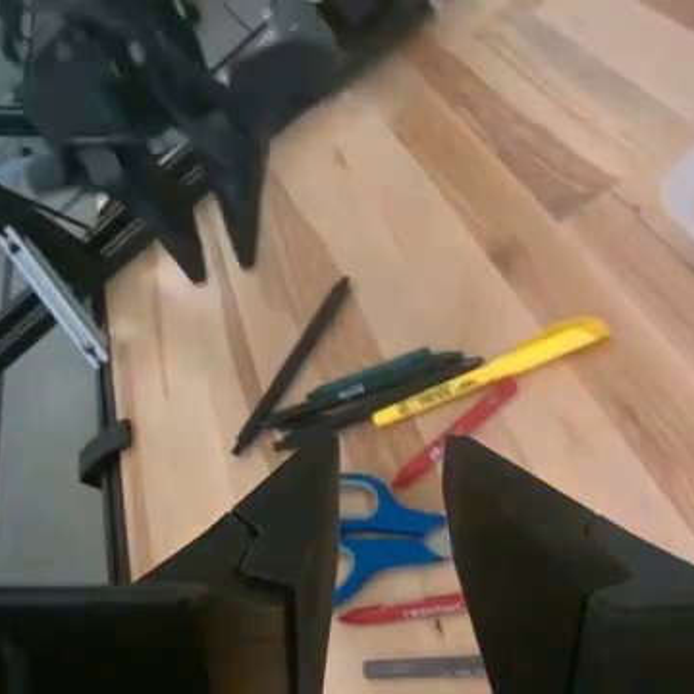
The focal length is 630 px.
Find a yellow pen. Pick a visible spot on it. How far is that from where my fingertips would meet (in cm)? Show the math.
Where the fingertips would meet: at (393, 458), depth ≈ 10.9 cm
Yellow pen: at (569, 336), depth ≈ 32.4 cm
Forward = object depth - fingertip depth = 32.4 - 10.9 = 21.5 cm
Right of the fingertips ≈ 11.2 cm
Down from the fingertips ≈ -2.6 cm
Distance = sqrt(forward^2 + right^2 + down^2) = sqrt(21.5^2 + 11.2^2 + (-2.6)^2) = 24.4 cm
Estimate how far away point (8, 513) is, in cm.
206.8
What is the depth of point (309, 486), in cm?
8.3
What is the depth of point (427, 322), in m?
0.390
